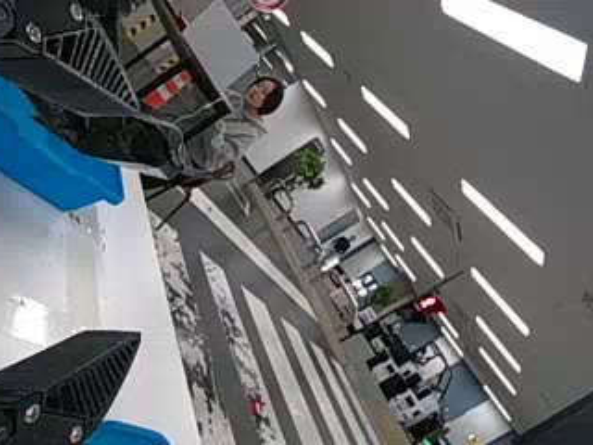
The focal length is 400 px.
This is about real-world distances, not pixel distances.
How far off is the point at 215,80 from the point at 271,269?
4.313 m

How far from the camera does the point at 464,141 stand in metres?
4.113

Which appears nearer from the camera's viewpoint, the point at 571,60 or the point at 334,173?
the point at 571,60

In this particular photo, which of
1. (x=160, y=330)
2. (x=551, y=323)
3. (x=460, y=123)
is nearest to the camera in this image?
(x=160, y=330)

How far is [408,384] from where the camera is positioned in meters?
8.726

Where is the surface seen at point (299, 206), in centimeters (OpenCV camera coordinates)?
(4.8, -31.9, 817.0)

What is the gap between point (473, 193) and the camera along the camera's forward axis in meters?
4.569

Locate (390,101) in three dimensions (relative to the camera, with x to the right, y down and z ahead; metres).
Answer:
(1.201, -1.566, 5.210)

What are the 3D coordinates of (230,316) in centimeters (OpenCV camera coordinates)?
(-52.9, 74.9, 320.9)

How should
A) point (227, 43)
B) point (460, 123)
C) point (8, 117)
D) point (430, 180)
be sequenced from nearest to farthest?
point (8, 117)
point (227, 43)
point (460, 123)
point (430, 180)

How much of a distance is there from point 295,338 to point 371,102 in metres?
3.443

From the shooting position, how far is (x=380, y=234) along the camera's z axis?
8.223m

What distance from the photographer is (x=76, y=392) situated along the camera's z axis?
128mm

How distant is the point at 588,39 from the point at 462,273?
5060 mm

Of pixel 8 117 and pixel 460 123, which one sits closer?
pixel 8 117

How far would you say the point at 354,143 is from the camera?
7.571 meters

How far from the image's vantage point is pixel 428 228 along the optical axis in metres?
6.795

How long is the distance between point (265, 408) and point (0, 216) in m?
2.691

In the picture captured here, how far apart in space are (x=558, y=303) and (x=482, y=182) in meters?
1.516

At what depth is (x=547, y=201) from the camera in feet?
11.179

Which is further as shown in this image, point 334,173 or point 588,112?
point 334,173

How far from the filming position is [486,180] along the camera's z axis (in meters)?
4.189

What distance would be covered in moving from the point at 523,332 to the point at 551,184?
3432mm
